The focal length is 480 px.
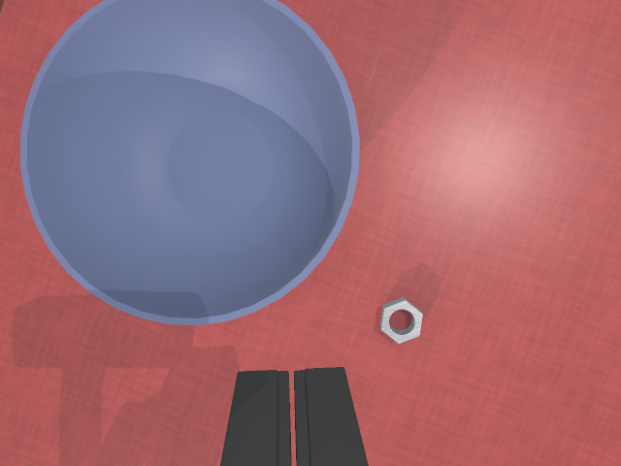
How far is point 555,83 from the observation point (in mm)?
243

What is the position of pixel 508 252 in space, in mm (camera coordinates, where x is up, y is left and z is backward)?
(-10, -102, -248)

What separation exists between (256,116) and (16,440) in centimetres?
22.6

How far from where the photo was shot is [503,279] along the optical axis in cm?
24.8

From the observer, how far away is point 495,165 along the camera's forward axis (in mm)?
247

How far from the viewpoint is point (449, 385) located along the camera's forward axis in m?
0.252

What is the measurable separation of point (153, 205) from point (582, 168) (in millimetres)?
220

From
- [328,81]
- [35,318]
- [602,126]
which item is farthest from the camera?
[35,318]

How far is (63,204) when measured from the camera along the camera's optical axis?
0.727ft

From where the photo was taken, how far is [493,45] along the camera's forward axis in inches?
9.65

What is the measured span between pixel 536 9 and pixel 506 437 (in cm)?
21.9

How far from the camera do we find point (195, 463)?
0.265 meters

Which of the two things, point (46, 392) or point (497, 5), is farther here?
point (46, 392)

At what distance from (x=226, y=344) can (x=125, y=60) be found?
15.1 cm

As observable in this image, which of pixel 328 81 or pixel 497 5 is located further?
pixel 497 5

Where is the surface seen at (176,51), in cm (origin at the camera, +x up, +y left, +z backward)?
(8.8, 6.5, -23.5)

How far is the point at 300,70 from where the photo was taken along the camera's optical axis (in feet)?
0.731
